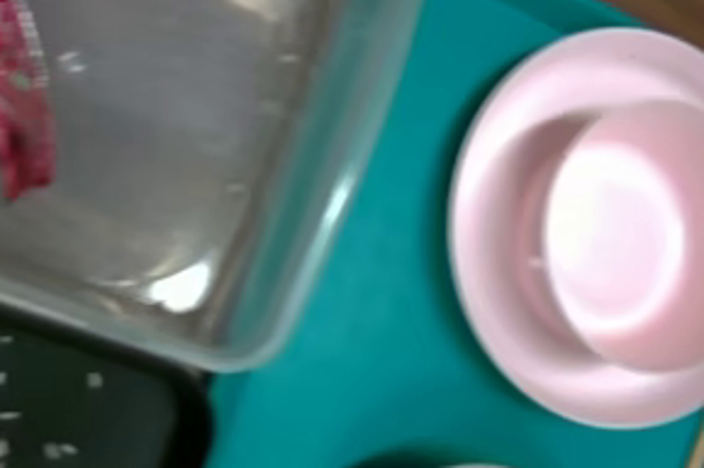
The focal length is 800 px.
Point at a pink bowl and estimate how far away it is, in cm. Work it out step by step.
Location: (661, 230)
Edges: (632, 109), (696, 364)
Span in the image = √((696 - 632)² + (364 - 109)²) = 263 px
Real span ≈ 12.0 cm
Depth = focal length · real span / span in the image = 800 · 12.0 / 263 = 36.5 cm
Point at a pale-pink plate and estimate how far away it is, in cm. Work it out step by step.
Location: (612, 69)
Edges: (621, 30), (621, 427)
Span in the image = 427 - 30 = 397 px
Real span ≈ 18.5 cm
Depth = focal length · real span / span in the image = 800 · 18.5 / 397 = 37.3 cm
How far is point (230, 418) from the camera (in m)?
0.340
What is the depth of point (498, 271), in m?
0.361
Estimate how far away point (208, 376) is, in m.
0.335
